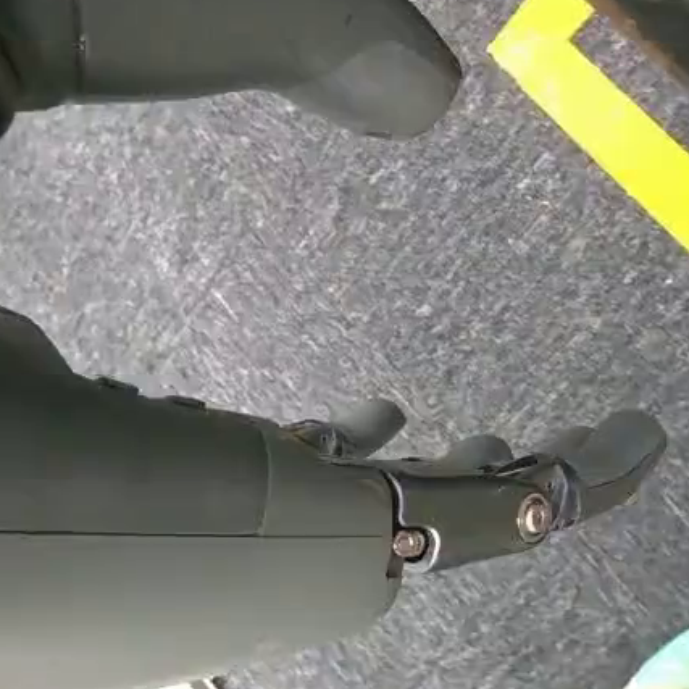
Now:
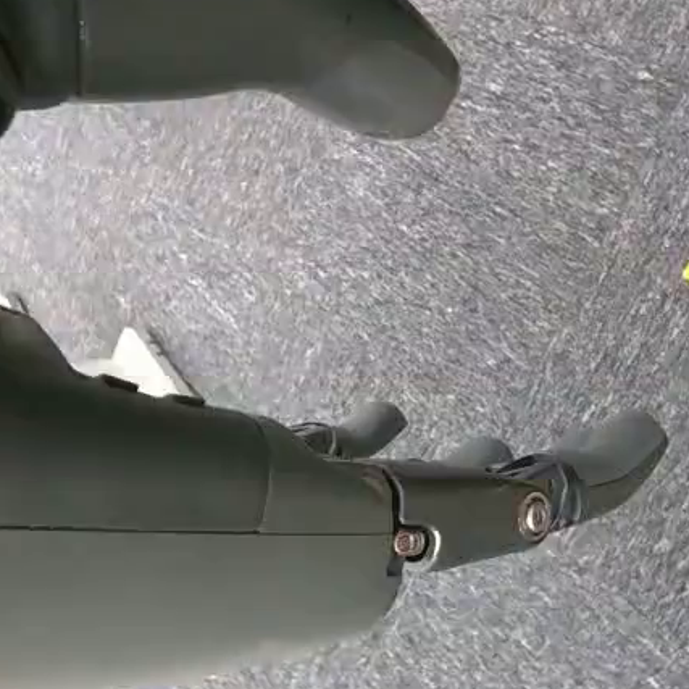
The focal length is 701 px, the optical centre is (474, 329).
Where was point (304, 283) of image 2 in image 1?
hidden
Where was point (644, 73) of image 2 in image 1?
out of view
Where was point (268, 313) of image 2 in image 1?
hidden
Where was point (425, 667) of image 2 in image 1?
hidden
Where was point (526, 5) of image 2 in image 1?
out of view
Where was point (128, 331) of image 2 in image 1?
out of view
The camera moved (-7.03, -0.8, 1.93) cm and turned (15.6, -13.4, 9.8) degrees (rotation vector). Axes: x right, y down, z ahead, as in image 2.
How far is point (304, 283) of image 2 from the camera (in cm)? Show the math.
Same point in image 1: hidden, so can't triangulate
Depth ~ 88.3 cm
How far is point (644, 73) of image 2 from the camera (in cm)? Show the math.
Same point in image 1: out of view, so can't triangulate
Depth ~ 63.0 cm
